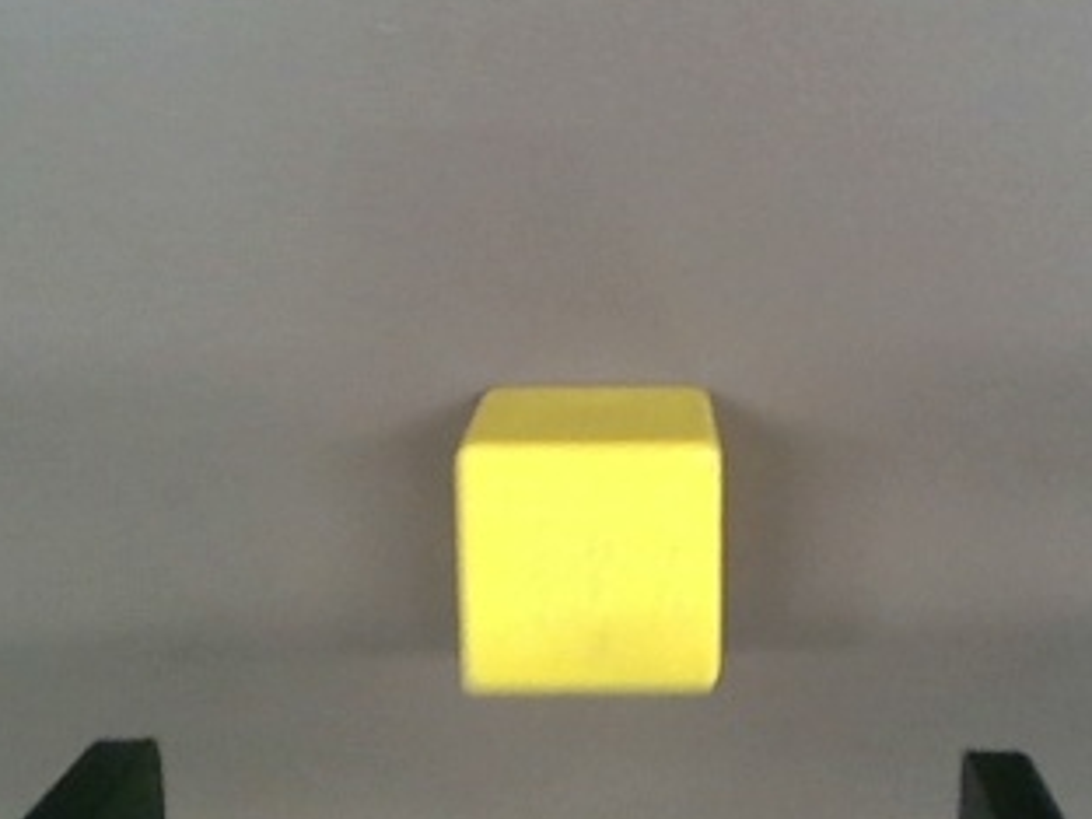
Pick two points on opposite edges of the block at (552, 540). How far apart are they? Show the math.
Actual size ≈ 5.0 cm
Opposite edges: (456, 540), (722, 540)
Apparent size = 722 − 456 = 266 px
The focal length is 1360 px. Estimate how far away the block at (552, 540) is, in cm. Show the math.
Depth = focal length × actual size ÷ apparent size = 1360 × 5.0 ÷ 266 = 25.6 cm
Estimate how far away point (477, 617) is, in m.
0.257
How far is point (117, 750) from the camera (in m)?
0.143
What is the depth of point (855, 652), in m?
0.310
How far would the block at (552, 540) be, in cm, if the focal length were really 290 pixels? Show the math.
Depth = focal length × actual size ÷ apparent size = 290 × 5.0 ÷ 266 = 5.5 cm
